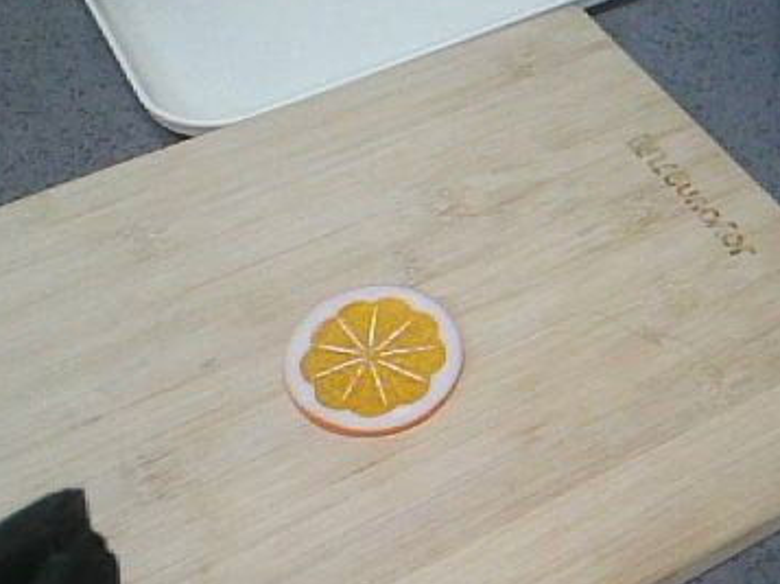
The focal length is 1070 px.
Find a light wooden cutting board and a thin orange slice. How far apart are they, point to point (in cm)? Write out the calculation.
Light wooden cutting board: pixel (682, 375), depth: about 34.4 cm
Thin orange slice: pixel (372, 368), depth: about 34.3 cm
Gap across the image: about 10.0 cm
Depth gap = 34.4 - 34.3 = 0.1 cm
Straight-line distance = sqrt(gap across the image^2 + depth gap^2) = sqrt(10.0^2 + 0.1^2) = 10.0 cm
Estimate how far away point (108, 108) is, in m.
0.449
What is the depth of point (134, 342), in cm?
35.5
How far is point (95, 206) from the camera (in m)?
0.392
